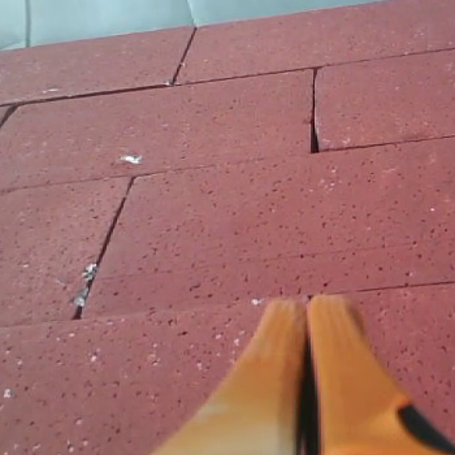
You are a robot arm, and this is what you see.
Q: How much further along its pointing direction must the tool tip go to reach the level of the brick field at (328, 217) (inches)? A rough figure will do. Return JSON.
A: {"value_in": 8}
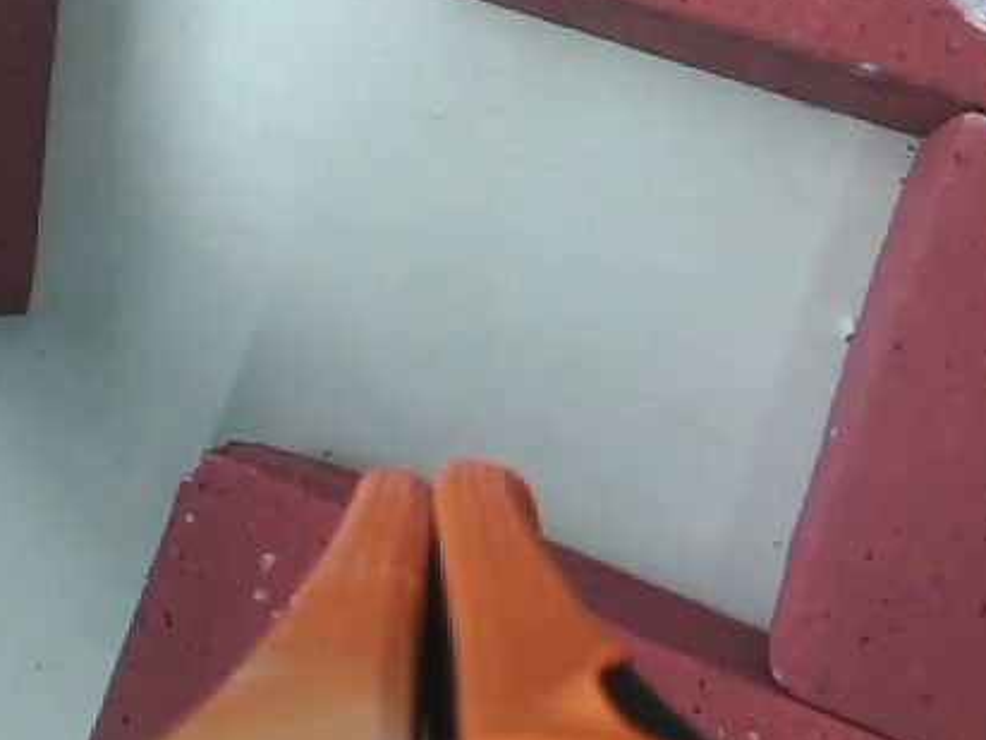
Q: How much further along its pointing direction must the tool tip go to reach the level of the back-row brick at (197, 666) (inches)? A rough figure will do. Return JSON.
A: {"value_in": 4}
